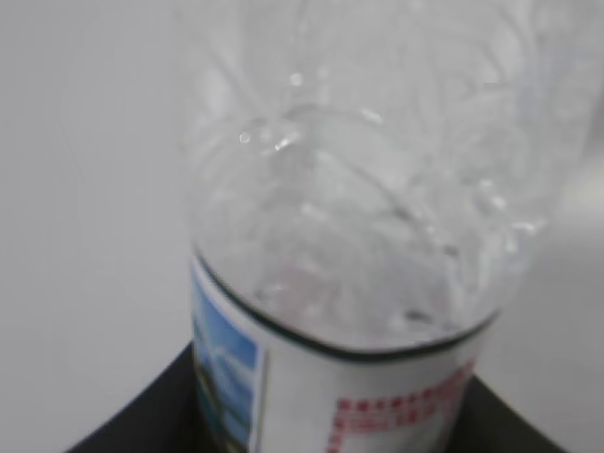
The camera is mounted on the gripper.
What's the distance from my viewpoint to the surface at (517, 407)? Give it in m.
Somewhere near 0.208 metres.

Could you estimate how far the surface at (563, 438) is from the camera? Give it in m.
The surface at (563, 438) sits about 0.188 metres away.

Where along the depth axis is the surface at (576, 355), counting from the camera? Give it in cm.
Around 18.4 centimetres.

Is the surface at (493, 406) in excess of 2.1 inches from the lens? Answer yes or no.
yes

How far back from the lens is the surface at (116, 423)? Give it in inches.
3.2 inches from the camera.

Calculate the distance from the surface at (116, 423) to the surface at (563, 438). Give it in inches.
Best guess: 6.5 inches.

